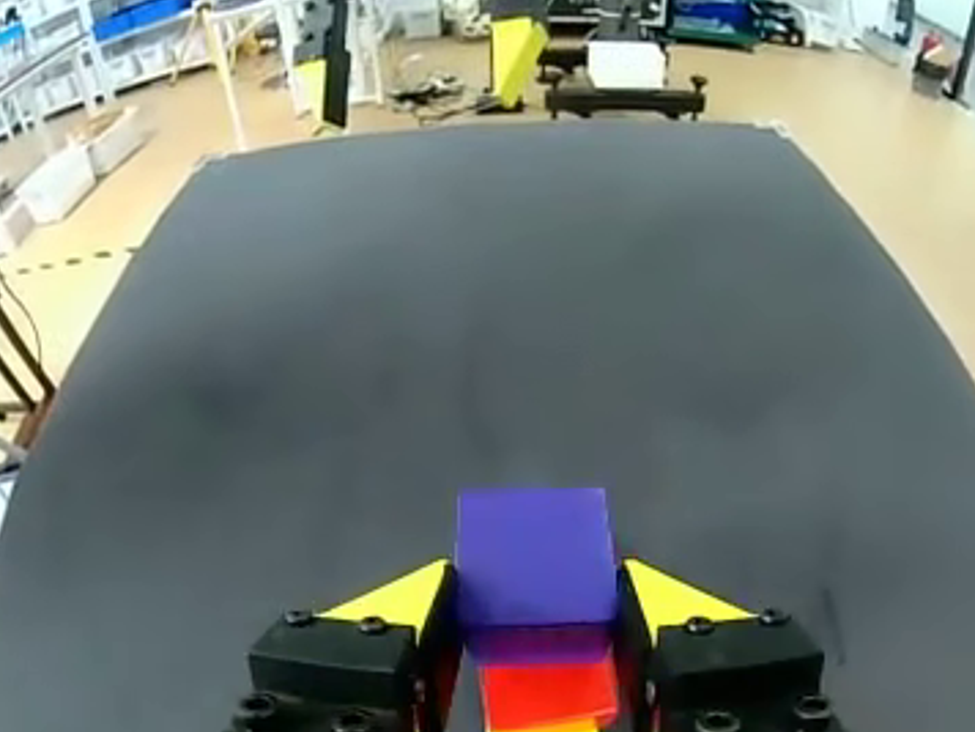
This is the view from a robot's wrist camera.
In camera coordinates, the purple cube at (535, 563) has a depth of 10.2 centimeters.
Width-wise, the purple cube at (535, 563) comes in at 2.9 centimeters.
